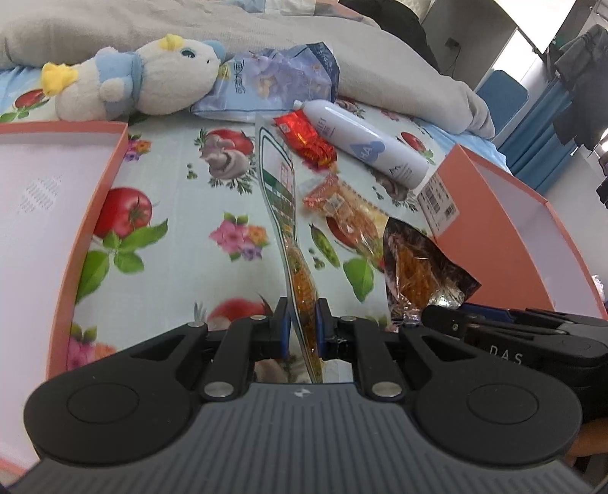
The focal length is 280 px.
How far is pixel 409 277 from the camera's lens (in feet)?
0.707

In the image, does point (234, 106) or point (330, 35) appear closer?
point (234, 106)

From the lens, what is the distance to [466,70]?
5.237ft

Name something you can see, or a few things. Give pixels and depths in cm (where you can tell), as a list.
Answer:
- clear green-labelled snack pack (282, 189)
- pale blue bag (273, 81): 39.7 cm
- grey blanket (379, 65): 61.7 cm
- blue-and-white plush toy (141, 81): 26.3 cm

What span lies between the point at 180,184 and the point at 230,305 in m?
0.146

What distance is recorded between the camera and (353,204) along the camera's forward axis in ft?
1.155

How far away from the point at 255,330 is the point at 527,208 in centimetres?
62.5

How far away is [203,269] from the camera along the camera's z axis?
0.756 ft

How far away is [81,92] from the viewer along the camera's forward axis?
21.2cm

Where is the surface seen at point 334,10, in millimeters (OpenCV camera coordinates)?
(105, -778, 736)

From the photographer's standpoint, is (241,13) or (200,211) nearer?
(200,211)

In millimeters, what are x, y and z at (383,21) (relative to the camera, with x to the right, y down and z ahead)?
(338, -917, 905)

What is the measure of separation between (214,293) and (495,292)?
0.961ft

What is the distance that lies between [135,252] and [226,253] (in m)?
0.083

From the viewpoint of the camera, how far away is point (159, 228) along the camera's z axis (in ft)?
0.781

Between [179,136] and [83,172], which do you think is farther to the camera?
[179,136]

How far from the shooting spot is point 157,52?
261 millimetres

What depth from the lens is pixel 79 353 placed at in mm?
144
